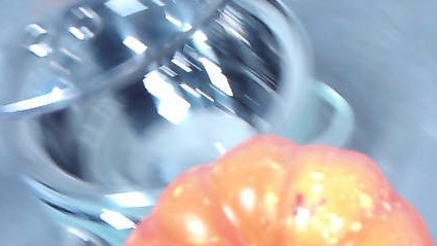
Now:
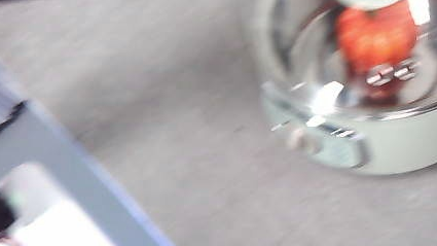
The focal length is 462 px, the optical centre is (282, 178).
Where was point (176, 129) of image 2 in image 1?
out of view
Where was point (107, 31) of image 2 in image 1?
out of view
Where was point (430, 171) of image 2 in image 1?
hidden
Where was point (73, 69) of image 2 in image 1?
out of view
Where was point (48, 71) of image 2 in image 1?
out of view
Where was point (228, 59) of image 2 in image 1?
hidden
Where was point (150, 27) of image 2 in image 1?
out of view
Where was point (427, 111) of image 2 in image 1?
hidden
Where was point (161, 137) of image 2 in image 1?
out of view
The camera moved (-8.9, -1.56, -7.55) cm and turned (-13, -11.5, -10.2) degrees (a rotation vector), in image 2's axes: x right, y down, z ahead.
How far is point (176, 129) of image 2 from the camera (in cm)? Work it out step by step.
Same point in image 1: out of view, so can't triangulate
Depth by eye ≈ 57.5 cm
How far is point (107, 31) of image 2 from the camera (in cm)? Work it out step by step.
Same point in image 1: out of view, so can't triangulate
Depth by eye ≈ 66.2 cm
